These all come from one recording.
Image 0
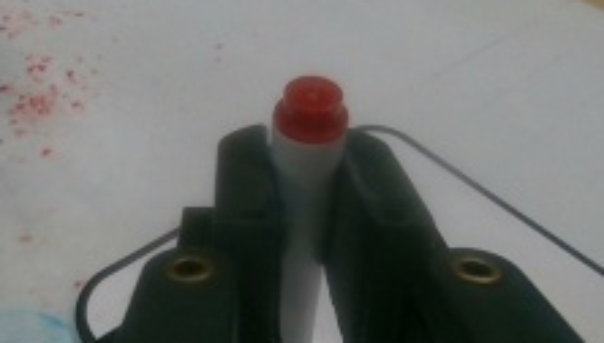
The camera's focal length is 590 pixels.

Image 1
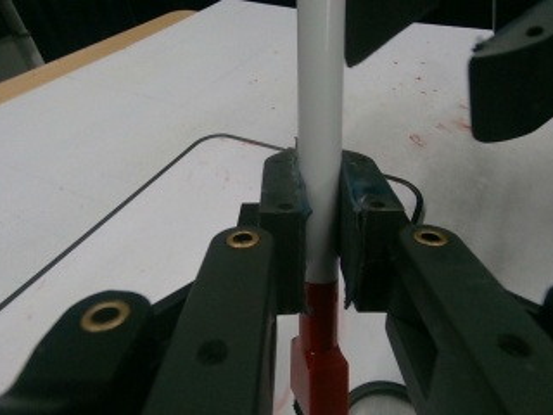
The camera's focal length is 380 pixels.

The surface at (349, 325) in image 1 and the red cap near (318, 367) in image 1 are 7cm apart.
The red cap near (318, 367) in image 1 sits 9cm from the camera.
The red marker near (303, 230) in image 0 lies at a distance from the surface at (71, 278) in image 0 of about 13cm.
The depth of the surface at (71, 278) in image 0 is 19cm.
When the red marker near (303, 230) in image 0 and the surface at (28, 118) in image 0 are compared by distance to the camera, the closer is the red marker near (303, 230) in image 0.
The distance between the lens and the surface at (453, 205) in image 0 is 24cm.
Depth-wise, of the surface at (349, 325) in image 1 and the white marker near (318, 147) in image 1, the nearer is the white marker near (318, 147) in image 1.
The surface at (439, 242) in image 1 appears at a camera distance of 7cm.
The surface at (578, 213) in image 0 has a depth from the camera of 25cm.
